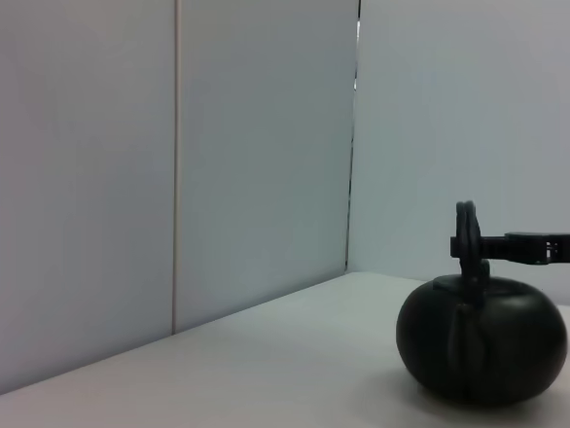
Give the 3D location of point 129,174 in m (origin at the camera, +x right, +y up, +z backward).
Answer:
(-0.148, 0.038, -0.567)

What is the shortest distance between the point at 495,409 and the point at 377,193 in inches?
20.05

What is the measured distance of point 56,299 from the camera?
51.6 cm

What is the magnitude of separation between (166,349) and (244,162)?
9.55 inches

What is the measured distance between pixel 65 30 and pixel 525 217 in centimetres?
63.7

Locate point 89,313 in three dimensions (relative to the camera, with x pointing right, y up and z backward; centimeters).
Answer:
(-17.9, -9.1, -54.6)

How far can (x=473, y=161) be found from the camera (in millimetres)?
862

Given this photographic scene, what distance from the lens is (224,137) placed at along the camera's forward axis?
26.72 inches

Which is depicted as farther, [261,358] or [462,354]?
[261,358]

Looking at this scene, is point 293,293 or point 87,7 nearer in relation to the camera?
point 87,7

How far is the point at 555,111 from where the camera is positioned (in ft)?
2.609

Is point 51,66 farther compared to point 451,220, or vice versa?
point 451,220

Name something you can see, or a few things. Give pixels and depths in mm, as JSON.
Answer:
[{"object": "table", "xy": [226, 387], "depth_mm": 504}]

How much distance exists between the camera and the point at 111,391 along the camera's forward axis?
491 millimetres

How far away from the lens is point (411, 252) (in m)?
0.928

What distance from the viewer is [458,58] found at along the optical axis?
857 millimetres

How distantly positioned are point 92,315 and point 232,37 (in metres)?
0.340

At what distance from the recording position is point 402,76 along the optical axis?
906mm
